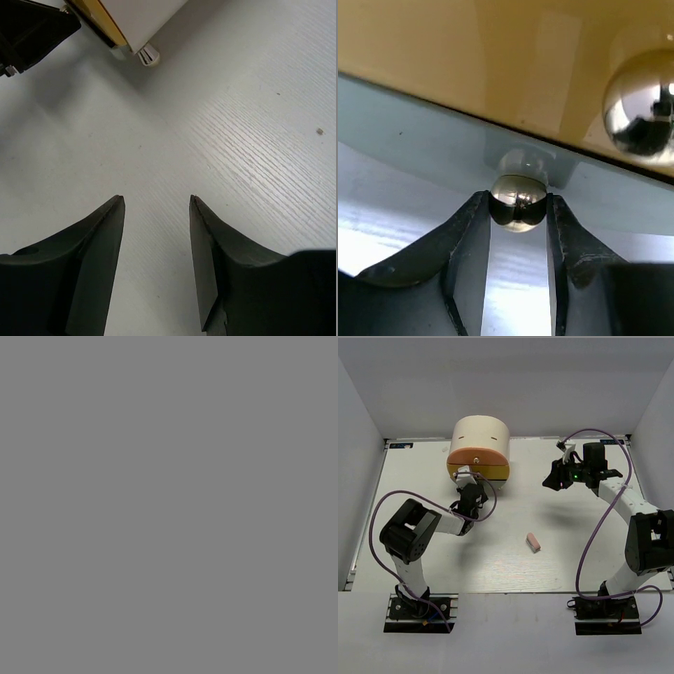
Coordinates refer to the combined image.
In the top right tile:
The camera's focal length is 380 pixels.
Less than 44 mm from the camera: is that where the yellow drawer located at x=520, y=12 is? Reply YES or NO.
NO
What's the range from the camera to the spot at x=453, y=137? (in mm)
About 120 mm
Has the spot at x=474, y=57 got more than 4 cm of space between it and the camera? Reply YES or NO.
YES
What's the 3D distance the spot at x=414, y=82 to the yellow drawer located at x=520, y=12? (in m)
About 0.040 m
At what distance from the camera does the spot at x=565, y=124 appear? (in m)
About 0.103 m
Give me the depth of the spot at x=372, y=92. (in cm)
About 10.7 cm
